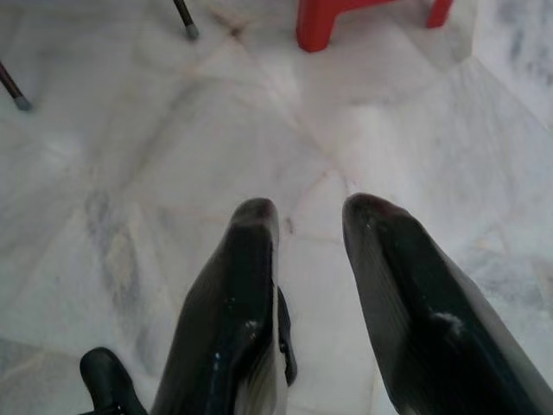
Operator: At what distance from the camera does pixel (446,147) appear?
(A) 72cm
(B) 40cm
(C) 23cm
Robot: A
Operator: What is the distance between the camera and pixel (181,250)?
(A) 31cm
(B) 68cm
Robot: B
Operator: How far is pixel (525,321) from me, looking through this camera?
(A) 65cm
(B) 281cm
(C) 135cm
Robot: A
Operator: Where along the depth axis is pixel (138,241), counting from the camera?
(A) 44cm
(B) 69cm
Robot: B
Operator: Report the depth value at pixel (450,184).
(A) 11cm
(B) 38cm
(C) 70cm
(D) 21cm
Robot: C
